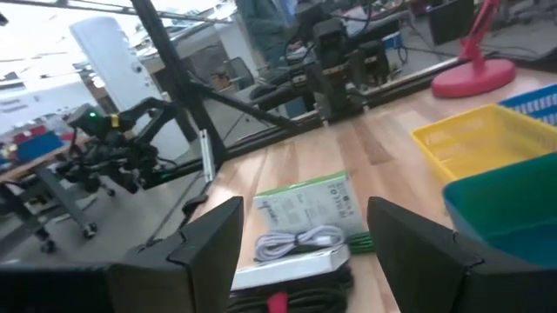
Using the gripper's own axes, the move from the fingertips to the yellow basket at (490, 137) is 0.274 metres to the right, 0.052 metres down and 0.270 metres forward.
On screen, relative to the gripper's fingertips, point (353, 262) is lower.
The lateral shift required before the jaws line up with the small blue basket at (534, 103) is 0.322 metres to the right.
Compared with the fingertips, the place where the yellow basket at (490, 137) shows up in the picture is higher.
